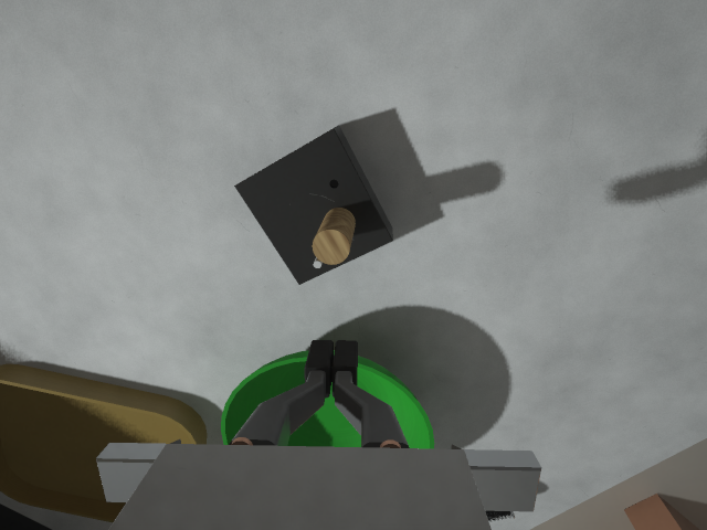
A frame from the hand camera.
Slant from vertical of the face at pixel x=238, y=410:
26 degrees
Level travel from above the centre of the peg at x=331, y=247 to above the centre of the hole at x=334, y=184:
2 cm
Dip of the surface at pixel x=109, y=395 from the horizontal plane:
90 degrees
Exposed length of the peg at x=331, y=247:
4 cm
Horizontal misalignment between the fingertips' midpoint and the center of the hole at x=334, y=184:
5 cm
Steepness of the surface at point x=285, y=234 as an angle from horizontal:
0 degrees
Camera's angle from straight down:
25 degrees
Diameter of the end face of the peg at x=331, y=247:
2 cm
